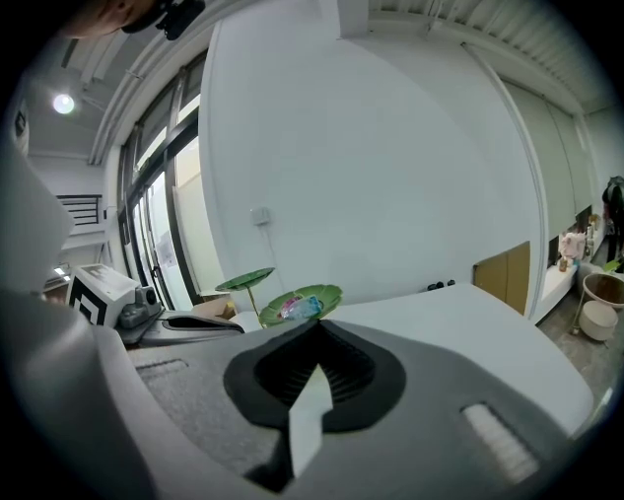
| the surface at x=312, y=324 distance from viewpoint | 0.098 metres. |
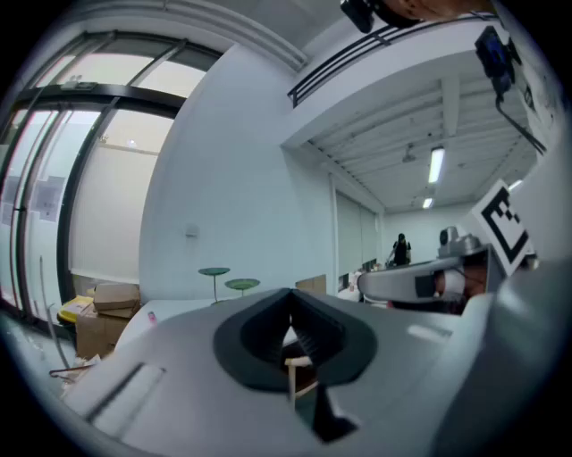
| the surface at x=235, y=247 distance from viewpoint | 1.109 metres. |
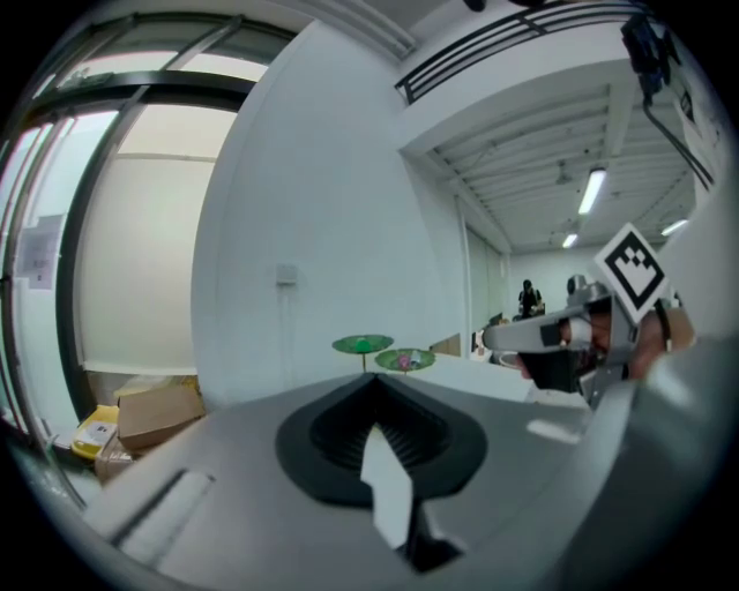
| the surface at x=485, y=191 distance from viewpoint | 2.173 metres. |
